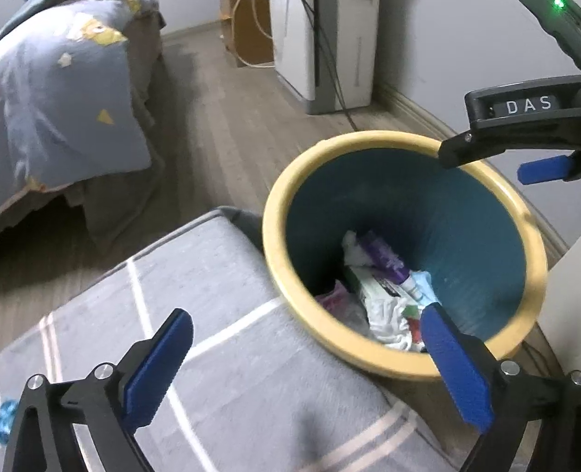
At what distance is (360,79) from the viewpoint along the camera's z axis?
0.79 meters

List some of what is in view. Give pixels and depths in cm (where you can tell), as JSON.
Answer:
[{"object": "grey checked cushion", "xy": [224, 388], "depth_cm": 17.7}, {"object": "blue quilt", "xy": [39, 100]}, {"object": "white air purifier", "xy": [331, 16], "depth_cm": 60.5}]

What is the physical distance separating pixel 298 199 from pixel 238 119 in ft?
2.33

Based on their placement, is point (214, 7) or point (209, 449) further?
point (214, 7)

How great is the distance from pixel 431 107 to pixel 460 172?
1.769 ft

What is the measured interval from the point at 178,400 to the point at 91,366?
3.68 inches

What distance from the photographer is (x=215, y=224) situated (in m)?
0.27

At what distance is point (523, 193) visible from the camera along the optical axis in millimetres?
477

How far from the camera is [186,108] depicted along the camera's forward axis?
37.65 inches

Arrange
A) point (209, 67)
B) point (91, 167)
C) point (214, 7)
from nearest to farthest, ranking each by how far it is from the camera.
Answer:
1. point (91, 167)
2. point (209, 67)
3. point (214, 7)

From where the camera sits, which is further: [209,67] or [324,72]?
[209,67]

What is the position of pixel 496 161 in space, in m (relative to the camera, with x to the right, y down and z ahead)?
(0.482, -0.174, 0.530)

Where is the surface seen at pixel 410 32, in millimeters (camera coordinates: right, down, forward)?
(334, -584, 611)

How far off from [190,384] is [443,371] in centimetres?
17.0

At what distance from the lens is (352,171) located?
0.31 metres

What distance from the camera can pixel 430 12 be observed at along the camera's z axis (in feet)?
1.65

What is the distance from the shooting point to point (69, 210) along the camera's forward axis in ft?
2.14

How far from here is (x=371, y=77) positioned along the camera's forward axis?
2.603 feet
